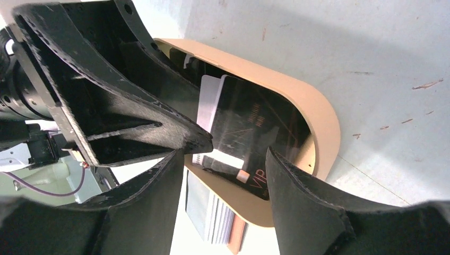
Input: Figure out the distance from the fingertips to the beige tray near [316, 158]. I need it in cm. Leave out the unit.
Output: 5.7
